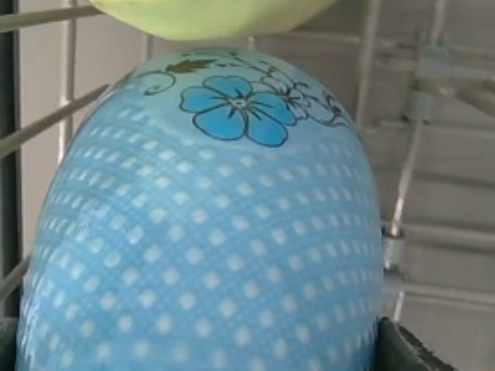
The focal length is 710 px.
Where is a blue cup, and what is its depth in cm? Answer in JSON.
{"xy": [204, 299], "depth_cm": 10.8}
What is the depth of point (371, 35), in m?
0.270
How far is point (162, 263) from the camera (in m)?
0.112
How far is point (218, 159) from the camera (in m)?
0.128
